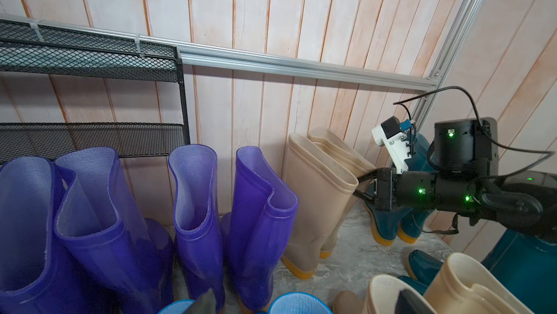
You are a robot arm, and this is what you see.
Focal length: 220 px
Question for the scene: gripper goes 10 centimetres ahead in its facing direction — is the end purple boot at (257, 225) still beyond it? yes
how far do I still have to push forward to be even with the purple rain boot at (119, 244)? 10.2 centimetres
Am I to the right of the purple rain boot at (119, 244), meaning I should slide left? yes
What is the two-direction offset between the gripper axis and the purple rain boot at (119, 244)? left 18.0 centimetres, down 6.7 centimetres
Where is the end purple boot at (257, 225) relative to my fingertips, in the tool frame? left 6.5 centimetres, down 10.5 centimetres, forward 17.4 centimetres
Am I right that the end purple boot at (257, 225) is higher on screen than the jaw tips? yes
